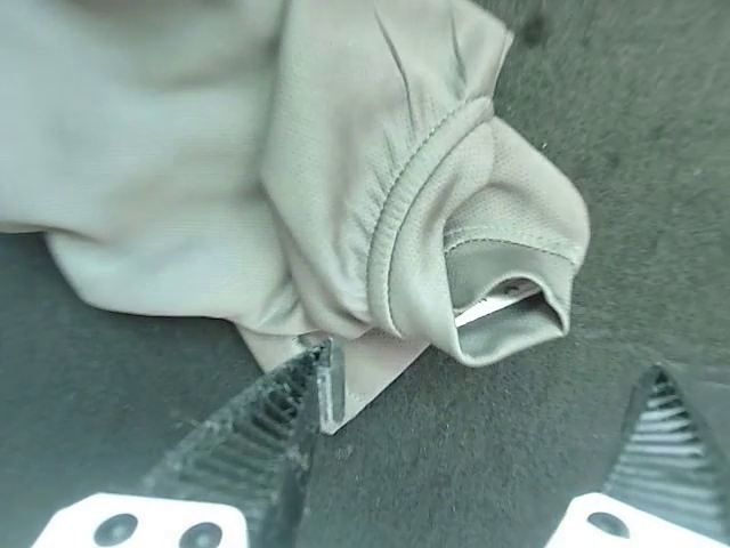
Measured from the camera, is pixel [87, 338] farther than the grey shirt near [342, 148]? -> Yes.
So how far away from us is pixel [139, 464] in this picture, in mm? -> Measured from the camera, pixel [139, 464] is 216 millimeters away.
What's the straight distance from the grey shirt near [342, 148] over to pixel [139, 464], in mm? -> Pixel [139, 464] lies at a distance from the grey shirt near [342, 148] of about 158 millimeters.
